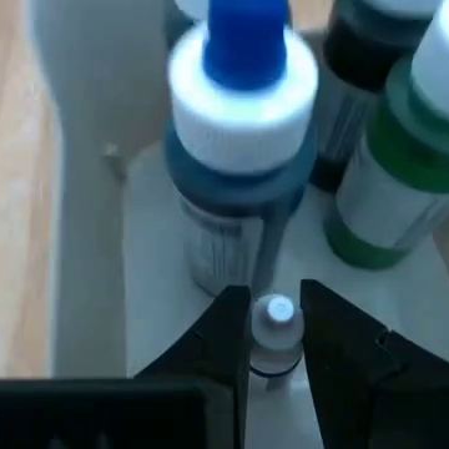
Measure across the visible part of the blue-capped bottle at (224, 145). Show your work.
Actual size ≈ 3.2 cm
Opposite edges: (165, 144), (314, 149)
Size in pixels = √((314 - 165)² + (149 - 144)²) = 149 px
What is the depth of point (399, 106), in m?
0.092
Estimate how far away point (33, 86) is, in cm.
20.1
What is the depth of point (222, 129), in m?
0.068
